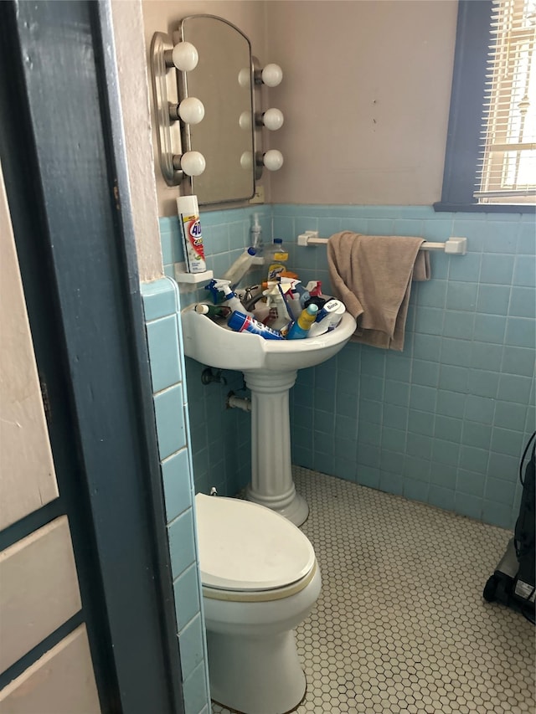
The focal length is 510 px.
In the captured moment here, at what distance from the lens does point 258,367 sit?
1.64m

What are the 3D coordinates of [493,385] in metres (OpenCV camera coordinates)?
(0.82, 0.10, 1.84)

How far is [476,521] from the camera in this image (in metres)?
2.01

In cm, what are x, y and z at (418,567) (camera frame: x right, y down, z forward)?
(54, 75, 181)

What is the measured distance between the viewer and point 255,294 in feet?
6.14

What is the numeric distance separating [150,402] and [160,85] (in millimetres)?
1266

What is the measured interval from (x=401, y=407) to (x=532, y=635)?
0.87 meters

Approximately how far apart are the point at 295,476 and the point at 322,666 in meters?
0.95

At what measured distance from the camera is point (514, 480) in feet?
6.18

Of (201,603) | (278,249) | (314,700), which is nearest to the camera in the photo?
(201,603)

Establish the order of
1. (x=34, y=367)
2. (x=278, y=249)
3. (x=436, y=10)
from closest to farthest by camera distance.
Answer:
(x=34, y=367) < (x=436, y=10) < (x=278, y=249)

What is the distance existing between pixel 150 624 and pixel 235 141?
1618 mm

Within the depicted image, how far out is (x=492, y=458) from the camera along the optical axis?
191 centimetres

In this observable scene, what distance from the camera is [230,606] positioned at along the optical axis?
1.18m

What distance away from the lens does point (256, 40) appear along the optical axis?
1.88 meters

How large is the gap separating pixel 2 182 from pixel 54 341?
148mm

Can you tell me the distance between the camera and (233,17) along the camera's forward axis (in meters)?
1.74

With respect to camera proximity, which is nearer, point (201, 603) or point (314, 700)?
point (201, 603)

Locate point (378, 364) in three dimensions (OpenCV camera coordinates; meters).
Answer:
(0.45, 0.03, 2.06)

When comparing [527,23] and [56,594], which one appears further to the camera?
[527,23]

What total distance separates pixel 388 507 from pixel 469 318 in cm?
85

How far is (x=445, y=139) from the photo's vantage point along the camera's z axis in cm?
172

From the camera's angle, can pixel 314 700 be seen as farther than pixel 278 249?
No
